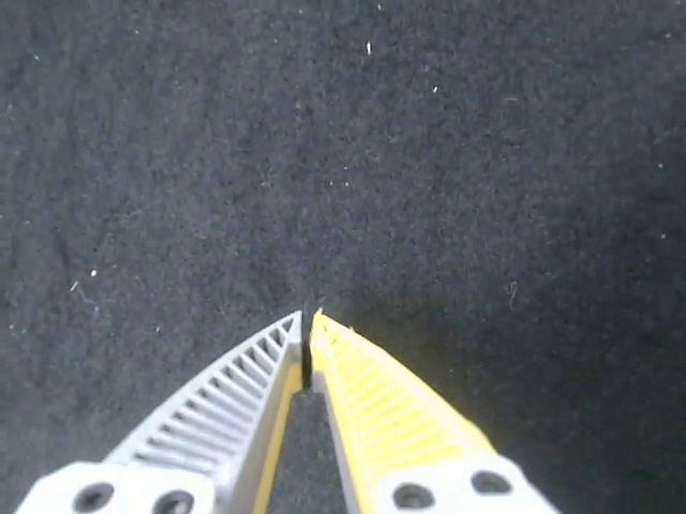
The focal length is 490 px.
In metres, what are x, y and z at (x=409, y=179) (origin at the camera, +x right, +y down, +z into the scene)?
(0.024, -0.022, 0.147)

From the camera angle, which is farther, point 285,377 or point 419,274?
point 419,274

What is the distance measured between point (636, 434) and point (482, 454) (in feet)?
0.24

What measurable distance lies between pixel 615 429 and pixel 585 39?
11.0cm

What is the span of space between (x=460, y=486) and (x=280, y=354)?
0.05m

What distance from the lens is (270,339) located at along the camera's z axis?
114 millimetres

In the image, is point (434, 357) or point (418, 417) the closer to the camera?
point (418, 417)

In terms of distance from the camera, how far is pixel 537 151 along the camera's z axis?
141 millimetres

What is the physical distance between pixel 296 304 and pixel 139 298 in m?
0.05

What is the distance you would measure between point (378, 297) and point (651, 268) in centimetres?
7.4

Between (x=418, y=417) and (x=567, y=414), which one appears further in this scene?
(x=567, y=414)

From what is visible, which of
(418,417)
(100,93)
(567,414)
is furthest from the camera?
(100,93)

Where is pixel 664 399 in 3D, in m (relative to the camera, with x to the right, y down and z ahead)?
(0.087, 0.039, 0.127)

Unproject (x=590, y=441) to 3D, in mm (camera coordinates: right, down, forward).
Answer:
(68, 50, 129)

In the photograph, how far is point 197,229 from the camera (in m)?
0.16

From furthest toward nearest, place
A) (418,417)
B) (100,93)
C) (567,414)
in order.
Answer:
(100,93) > (567,414) > (418,417)

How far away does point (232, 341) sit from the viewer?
0.488 ft

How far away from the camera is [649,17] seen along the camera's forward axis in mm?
141

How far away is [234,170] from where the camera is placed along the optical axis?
0.515ft

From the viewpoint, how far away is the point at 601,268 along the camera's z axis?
13.4 cm

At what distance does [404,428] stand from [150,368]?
0.09 metres

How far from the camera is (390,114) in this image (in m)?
0.15

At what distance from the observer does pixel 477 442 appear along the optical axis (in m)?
0.09
